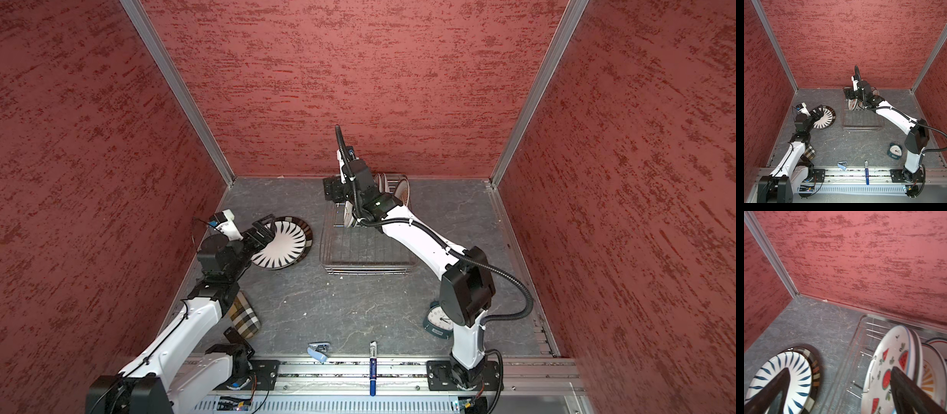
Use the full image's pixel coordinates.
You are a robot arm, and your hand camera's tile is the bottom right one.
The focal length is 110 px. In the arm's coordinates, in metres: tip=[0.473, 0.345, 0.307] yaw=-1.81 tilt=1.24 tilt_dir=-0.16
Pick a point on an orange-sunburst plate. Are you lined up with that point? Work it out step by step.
Orange-sunburst plate: at (927, 379)
Spot straight below the gripper: (861, 407)
Offset right in the picture ≈ 0.129 m
Offset up in the picture ≈ 0.024 m
Picture right, in the arm's axes = (cos(yaw), sin(yaw)) = (cos(-1.81), sin(-1.81)) = (-0.237, -0.972)
Picture up, in the arm's axes = (-sin(yaw), cos(yaw)) = (0.972, -0.237)
Move = offset right * picture right + offset up * picture up = 0.129 * (-0.237, -0.972) + 0.024 * (0.972, -0.237) = (-0.007, -0.131) m
New position = tip + move = (0.473, 0.345) + (-0.007, -0.131) = (0.466, 0.214) m
Distance to move = sqrt((-0.007)^2 + (-0.131)^2) = 0.131 m
Lined up (within 0.02 m)? 0.131 >= 0.02, so no
